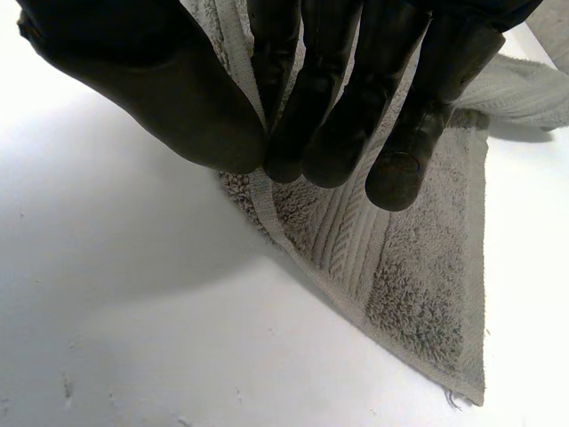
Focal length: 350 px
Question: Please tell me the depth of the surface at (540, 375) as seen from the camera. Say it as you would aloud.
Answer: Nineteen centimetres.

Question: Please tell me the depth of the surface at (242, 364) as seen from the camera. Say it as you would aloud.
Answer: Fourteen centimetres.

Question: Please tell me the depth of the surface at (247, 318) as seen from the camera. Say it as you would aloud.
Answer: Fifteen centimetres.

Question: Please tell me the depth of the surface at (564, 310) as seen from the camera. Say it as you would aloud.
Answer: Twenty-three centimetres.

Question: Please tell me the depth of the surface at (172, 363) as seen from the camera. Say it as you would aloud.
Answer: Thirteen centimetres.

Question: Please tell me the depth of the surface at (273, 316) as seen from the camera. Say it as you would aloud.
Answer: Fifteen centimetres.

